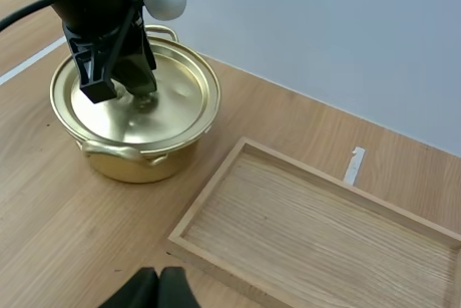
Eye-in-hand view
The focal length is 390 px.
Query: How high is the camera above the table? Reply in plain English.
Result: The camera is 13.1 in above the table.
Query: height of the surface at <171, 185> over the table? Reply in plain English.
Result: Measured up from the table, the surface at <171, 185> is at 0.0 in.
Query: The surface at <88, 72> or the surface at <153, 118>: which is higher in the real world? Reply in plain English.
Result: Of the surface at <88, 72> and the surface at <153, 118>, the surface at <88, 72> is higher.
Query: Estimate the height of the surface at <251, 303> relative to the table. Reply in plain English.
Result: Relative to the table, the height of the surface at <251, 303> is 0.0 in.
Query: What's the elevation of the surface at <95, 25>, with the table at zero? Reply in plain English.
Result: The surface at <95, 25> is 6.9 in above the table.
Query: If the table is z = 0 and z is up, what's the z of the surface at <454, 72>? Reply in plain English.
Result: The surface at <454, 72> is 4.0 in above the table.
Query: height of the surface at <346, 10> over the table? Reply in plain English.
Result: Measured up from the table, the surface at <346, 10> is at 5.0 in.
